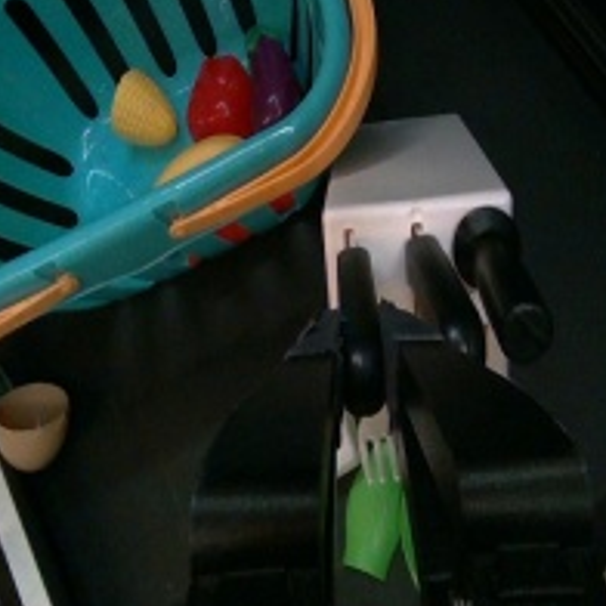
<question>what is distance of the spot at (369, 29) to the camera
[cm]</question>
<answer>Maybe 19.8 centimeters.</answer>
<question>The spot at (394, 598) nearer to the lens than the spot at (202, 32)?</question>
<answer>yes</answer>
<question>The spot at (588, 425) — depth? [cm]</question>
<answer>Depth: 26.7 centimeters.</answer>
<question>What depth does the camera see the spot at (551, 360) at? [cm]</question>
<answer>The spot at (551, 360) sits about 27.8 centimeters away.</answer>
<question>Find the depth of the spot at (153, 418). [cm]</question>
<answer>32.9 centimeters, roughly.</answer>
<question>Checking: how far is the spot at (369, 29) from the spot at (588, 425)? [cm]</question>
<answer>Roughly 20.5 centimeters in a straight line.</answer>
<question>How far away from the viewer does the spot at (146, 449) sit? [cm]</question>
<answer>32.6 centimeters, roughly.</answer>
